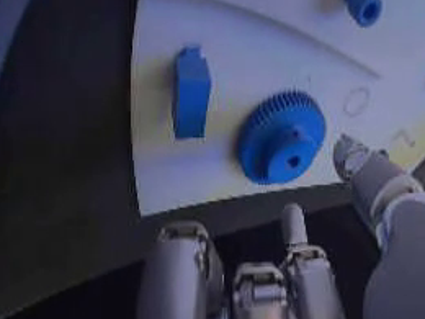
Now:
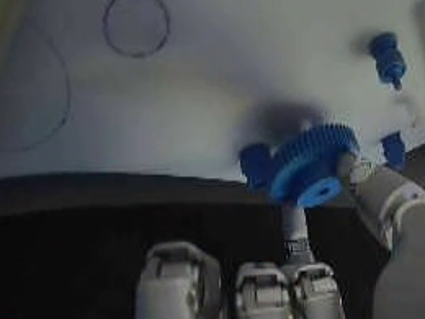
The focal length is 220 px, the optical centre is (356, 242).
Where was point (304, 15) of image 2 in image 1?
[411, 81]
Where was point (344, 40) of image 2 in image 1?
[424, 83]
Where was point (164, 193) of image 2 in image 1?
[320, 202]
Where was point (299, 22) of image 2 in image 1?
[409, 84]
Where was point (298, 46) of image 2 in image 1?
[407, 94]
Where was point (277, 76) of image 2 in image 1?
[397, 110]
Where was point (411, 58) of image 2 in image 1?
out of view
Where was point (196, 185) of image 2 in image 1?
[341, 190]
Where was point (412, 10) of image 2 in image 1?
out of view
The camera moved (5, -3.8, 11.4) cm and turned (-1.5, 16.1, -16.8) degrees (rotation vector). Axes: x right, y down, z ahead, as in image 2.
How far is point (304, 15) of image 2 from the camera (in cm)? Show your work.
Match in image 1: (411, 81)
Lens distortion: too large to triangulate
Depth by eye ≈ 6.5 cm
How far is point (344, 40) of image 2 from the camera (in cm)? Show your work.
Match in image 1: (424, 83)
Lens distortion: too large to triangulate
Depth by eye ≈ 8.2 cm
